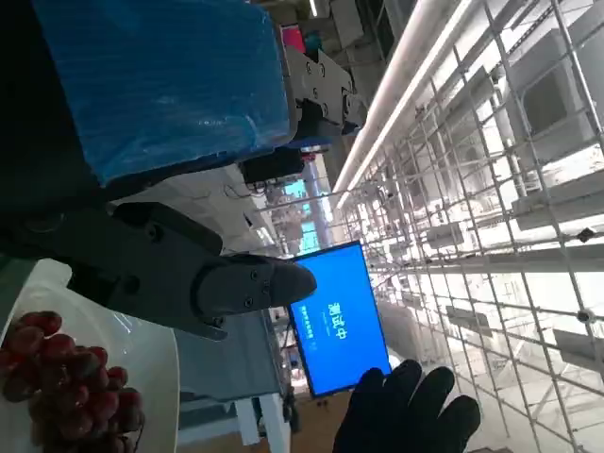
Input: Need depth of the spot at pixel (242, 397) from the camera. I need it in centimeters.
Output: Looks like 115.3 centimeters.
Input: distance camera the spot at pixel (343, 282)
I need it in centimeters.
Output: 146.0 centimeters or so.
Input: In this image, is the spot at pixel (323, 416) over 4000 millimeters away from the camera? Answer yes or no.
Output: No
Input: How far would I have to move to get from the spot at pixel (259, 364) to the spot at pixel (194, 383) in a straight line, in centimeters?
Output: ~20.8 centimeters
